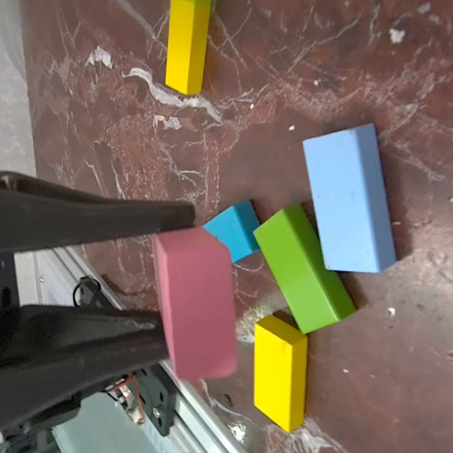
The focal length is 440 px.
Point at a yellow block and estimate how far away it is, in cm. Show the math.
Location: (279, 342)
Endpoints: (279, 426), (281, 319)
Size in pixels = √((281 − 279)² + (426 − 319)²) = 107 px
Physical size ≈ 6.4 cm
Depth = focal length × physical size / size in pixels = 440 × 6.4 / 107 = 26.3 cm
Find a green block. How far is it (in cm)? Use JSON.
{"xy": [314, 293], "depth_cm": 22.5}
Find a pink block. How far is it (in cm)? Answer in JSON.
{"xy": [189, 255], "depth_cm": 9.7}
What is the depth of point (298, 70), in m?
0.22
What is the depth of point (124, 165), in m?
0.40
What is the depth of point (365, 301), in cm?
21.8
